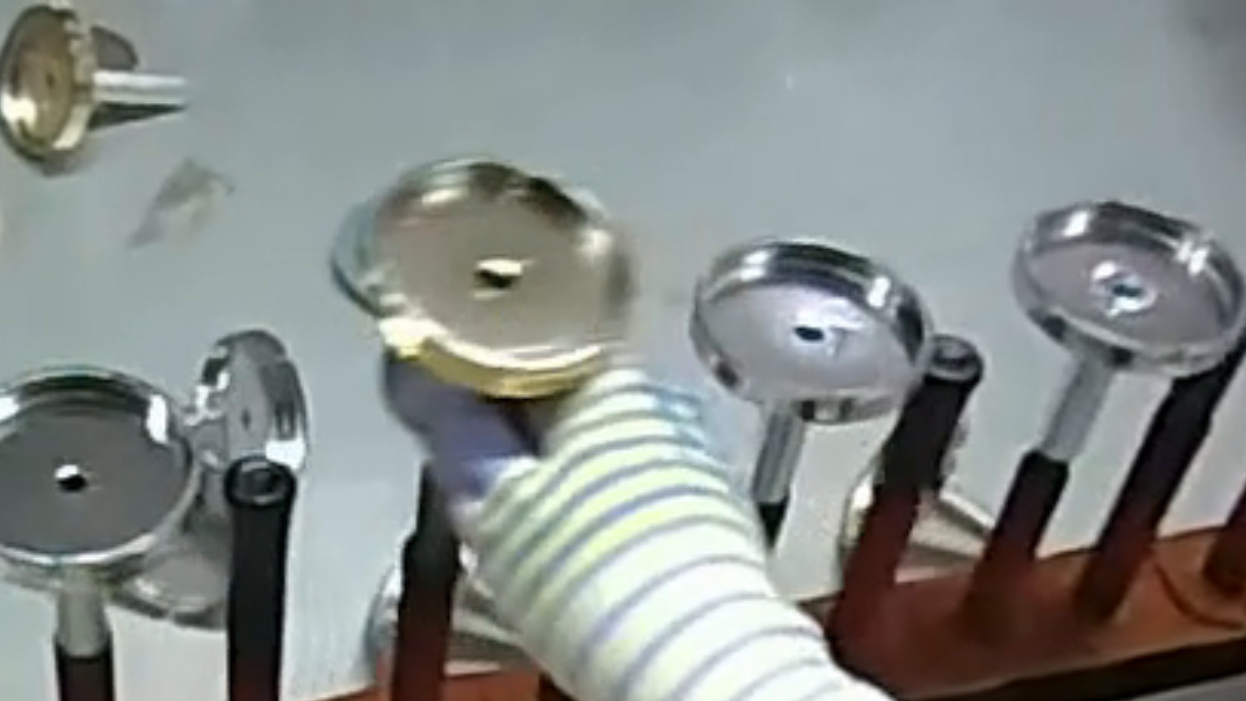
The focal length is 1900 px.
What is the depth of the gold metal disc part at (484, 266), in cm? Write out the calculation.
Endpoints: (333, 276), (637, 276)
Real size ≈ 7.2 cm
Apparent size = 637 - 333 = 304 px
Depth = focal length × real size / apparent size = 1900 × 7.2 / 304 = 45.0 cm
